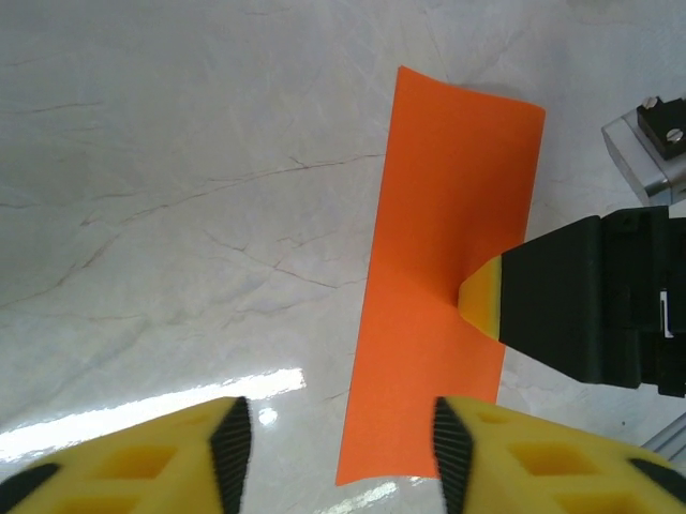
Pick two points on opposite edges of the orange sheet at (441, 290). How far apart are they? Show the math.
Physical size ≈ 20.1 cm
Opposite edges: (413, 475), (471, 92)
Size in the image = √((471 − 413)² + (475 − 92)²) = 387 px
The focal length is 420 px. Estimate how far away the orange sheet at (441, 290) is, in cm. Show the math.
Depth = focal length × physical size ÷ size in the image = 420 × 20.1 ÷ 387 = 21.8 cm
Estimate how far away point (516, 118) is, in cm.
23.2
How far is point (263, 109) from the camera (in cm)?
14.8
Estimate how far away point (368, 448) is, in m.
0.201
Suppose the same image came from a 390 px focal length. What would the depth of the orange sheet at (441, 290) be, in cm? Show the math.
Depth = focal length × physical size ÷ size in the image = 390 × 20.1 ÷ 387 = 20.3 cm
